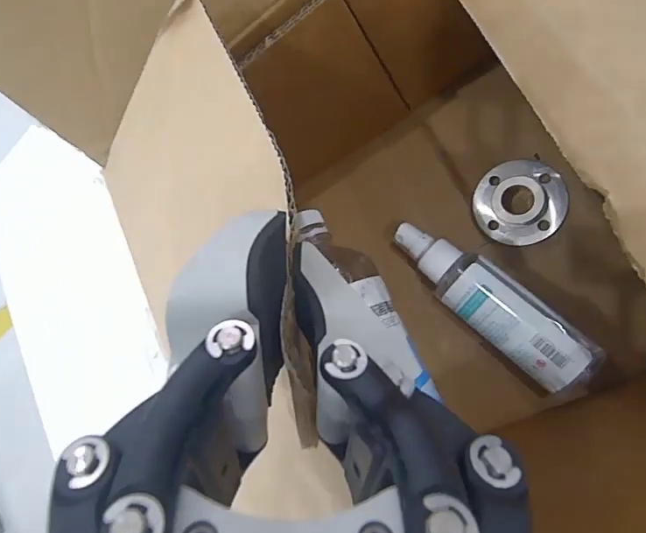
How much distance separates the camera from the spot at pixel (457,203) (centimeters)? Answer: Relative to the camera, the spot at pixel (457,203) sits at a depth of 30.3 cm.
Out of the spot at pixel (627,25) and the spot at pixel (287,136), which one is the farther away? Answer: Depth comparison of the spot at pixel (627,25) and the spot at pixel (287,136): the farther is the spot at pixel (287,136).
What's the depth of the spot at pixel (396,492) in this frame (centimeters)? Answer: The spot at pixel (396,492) has a depth from the camera of 6.7 cm.
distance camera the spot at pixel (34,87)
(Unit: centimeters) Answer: In camera coordinates, the spot at pixel (34,87) has a depth of 17.9 cm.
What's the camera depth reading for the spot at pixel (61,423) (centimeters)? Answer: The depth of the spot at pixel (61,423) is 46.7 cm.
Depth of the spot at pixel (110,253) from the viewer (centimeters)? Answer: Relative to the camera, the spot at pixel (110,253) sits at a depth of 43.9 cm.
